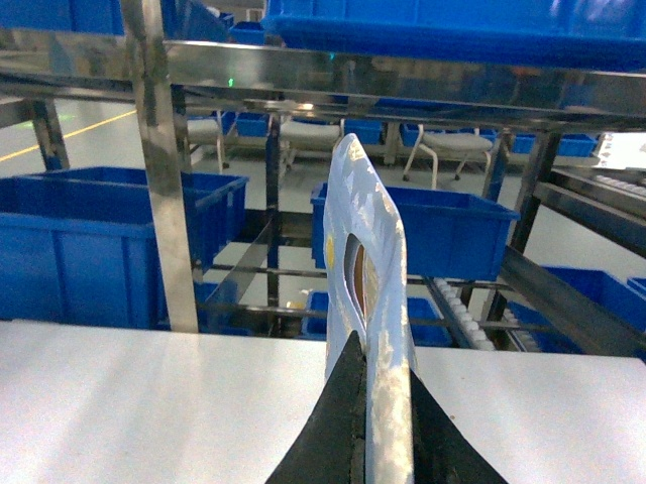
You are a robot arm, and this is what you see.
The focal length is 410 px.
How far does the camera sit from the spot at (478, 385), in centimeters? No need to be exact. 49
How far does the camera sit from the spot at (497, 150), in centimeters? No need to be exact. 113
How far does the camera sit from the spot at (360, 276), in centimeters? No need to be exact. 12
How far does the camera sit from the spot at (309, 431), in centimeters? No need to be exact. 7
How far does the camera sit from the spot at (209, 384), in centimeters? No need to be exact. 47
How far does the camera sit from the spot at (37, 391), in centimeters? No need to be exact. 44
